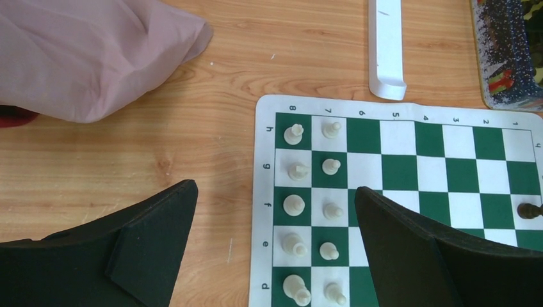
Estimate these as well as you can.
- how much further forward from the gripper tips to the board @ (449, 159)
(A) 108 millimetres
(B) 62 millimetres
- (A) 108 millimetres
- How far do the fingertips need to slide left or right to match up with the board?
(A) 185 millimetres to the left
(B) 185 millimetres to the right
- (B) 185 millimetres to the right
